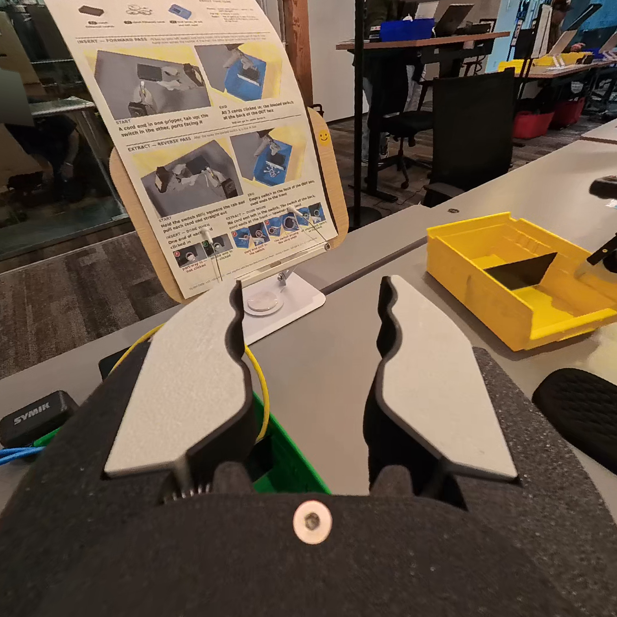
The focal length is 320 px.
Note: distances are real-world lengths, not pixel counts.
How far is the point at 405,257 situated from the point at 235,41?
53.4 cm

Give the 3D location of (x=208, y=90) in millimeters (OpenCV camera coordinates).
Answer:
(-135, -297, 426)

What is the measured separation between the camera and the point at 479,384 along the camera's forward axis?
0.08 m

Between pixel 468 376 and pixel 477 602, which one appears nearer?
pixel 477 602

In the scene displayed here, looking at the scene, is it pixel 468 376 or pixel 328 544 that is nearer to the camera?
pixel 328 544

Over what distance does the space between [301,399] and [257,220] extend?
283 millimetres

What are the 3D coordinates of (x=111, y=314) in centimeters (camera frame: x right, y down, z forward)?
(-111.6, 3.0, 183.4)

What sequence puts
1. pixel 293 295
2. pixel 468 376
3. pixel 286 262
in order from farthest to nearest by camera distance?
pixel 293 295
pixel 286 262
pixel 468 376

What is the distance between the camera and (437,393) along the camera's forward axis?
7.6cm

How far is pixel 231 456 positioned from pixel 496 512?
5.3 cm

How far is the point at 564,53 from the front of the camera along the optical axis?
140.52 inches

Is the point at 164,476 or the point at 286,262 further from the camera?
the point at 286,262

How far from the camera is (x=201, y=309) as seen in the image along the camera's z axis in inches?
4.11

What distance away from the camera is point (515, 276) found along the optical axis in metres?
0.61

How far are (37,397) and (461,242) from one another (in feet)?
2.77

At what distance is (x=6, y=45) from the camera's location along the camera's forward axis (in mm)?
3652

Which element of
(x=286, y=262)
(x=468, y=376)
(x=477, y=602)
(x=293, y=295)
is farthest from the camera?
(x=293, y=295)

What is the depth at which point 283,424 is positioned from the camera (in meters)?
0.46

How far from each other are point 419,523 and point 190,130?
491 millimetres

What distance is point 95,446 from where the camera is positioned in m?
0.07

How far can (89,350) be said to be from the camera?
594 mm

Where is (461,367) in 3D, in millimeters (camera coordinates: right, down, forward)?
(40, 15, 83)

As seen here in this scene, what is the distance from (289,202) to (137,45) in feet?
0.88
